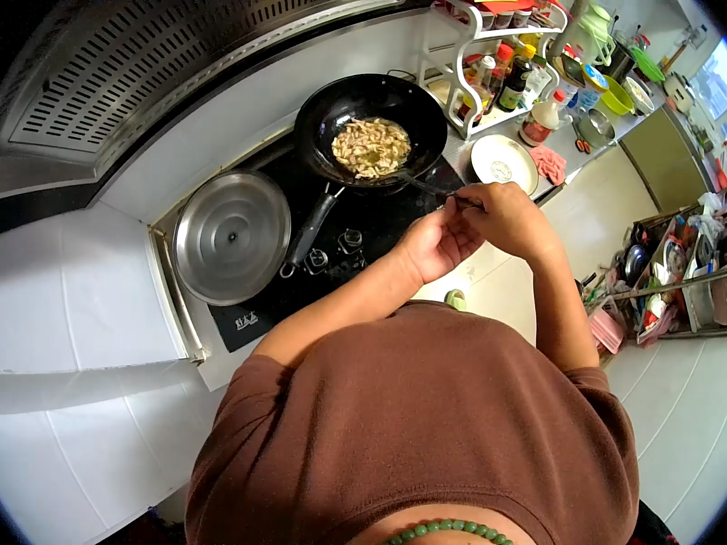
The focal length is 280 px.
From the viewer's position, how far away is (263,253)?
23.19 inches

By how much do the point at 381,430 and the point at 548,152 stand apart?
877 mm

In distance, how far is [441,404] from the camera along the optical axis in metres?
0.20

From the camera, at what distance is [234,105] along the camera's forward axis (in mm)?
516

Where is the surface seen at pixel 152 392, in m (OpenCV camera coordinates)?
(-0.683, 0.389, 0.653)

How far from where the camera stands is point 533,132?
616 mm

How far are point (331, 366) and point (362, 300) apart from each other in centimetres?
10.4

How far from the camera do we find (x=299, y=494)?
143 mm

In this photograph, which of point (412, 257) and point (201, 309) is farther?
point (201, 309)

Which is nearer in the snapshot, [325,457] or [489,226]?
[325,457]

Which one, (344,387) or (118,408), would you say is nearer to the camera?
(344,387)

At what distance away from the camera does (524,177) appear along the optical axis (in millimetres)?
645

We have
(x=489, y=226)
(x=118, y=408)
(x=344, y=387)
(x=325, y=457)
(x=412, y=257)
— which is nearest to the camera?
(x=325, y=457)

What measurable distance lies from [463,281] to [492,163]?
2.822 ft

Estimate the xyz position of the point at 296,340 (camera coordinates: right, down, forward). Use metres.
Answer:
(-0.083, 0.084, 0.333)

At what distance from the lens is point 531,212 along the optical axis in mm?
244

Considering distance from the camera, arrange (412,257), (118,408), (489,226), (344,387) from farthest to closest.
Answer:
1. (118,408)
2. (412,257)
3. (489,226)
4. (344,387)

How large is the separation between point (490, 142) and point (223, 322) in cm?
86.3

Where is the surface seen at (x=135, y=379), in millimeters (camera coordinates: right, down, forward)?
(-712, 335, 610)

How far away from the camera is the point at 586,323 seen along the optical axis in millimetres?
255

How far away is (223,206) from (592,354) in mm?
764

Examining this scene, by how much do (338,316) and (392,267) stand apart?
3.40 inches

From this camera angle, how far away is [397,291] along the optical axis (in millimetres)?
330
